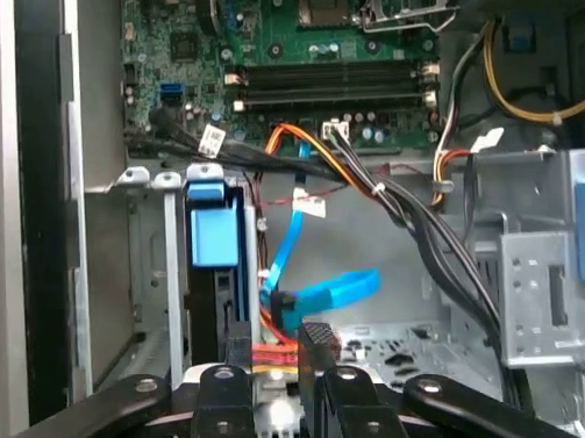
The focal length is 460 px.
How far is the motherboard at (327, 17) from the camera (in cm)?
34.8
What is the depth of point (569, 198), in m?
0.211
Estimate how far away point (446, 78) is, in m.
0.360
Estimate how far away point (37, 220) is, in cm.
20.3
